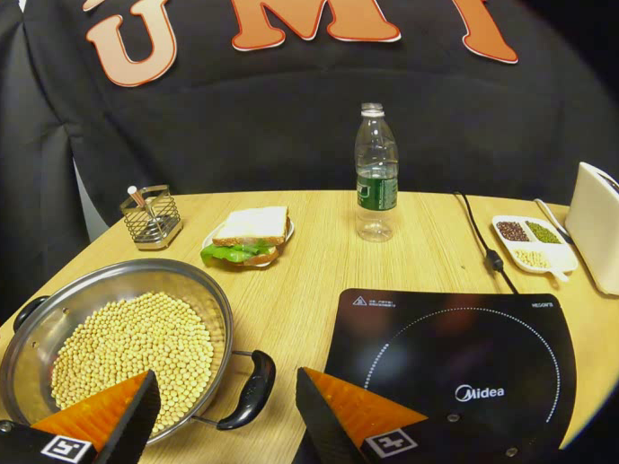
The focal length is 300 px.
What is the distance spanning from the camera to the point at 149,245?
0.518 metres

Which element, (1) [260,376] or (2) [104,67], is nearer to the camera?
(1) [260,376]

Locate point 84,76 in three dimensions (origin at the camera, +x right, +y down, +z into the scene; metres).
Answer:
(-0.580, -0.567, 0.573)

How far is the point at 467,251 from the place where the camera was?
40.8 cm

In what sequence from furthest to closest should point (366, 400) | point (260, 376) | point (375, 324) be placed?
point (375, 324) > point (260, 376) > point (366, 400)

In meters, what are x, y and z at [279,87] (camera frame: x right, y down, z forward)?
(-0.038, -0.370, 0.598)

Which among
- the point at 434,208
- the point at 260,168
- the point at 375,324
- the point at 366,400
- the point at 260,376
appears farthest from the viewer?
the point at 260,168

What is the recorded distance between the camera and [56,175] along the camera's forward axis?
2.187 feet

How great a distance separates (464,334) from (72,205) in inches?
42.24

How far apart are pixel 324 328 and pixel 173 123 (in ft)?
2.239

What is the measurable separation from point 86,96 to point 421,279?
96.7 centimetres

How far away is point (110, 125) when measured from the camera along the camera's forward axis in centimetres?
67.5

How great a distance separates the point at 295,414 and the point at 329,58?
679mm

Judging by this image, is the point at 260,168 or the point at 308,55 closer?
the point at 308,55

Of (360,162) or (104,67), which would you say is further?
(104,67)

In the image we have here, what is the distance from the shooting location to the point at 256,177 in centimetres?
76.0

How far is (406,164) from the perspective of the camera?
25.74 inches

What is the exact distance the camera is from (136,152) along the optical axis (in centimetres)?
73.6

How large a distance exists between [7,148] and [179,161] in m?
0.558

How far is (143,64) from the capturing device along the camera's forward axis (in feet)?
1.849

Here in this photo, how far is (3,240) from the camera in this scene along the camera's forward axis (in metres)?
0.585

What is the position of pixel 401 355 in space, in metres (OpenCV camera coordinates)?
(0.088, 0.114, 0.231)

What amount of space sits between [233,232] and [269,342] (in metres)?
0.237
